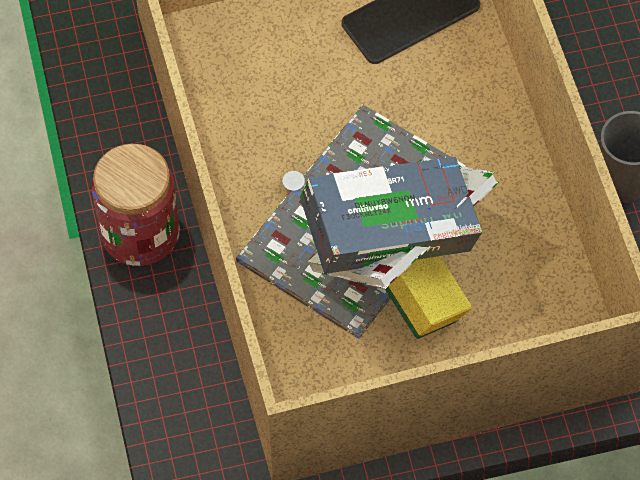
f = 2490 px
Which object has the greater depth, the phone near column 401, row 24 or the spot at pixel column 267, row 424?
the phone near column 401, row 24

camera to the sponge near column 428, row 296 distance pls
2.57 meters

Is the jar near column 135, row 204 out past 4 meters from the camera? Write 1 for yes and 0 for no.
0

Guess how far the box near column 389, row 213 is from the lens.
2.53 meters

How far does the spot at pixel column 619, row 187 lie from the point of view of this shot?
2.66 meters

